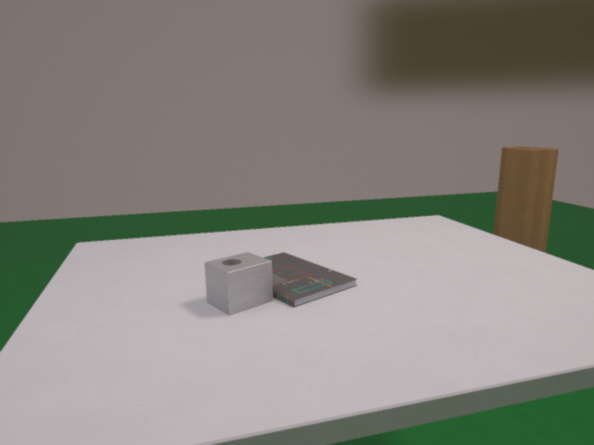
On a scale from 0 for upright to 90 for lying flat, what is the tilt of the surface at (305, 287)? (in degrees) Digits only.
90
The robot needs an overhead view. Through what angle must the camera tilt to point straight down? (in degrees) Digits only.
77
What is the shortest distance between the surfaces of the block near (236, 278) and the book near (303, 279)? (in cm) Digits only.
0.9
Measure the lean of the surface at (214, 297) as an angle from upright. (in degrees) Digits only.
0
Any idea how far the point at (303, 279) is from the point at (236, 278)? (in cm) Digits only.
14.8
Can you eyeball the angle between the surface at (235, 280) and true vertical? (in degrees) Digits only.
0
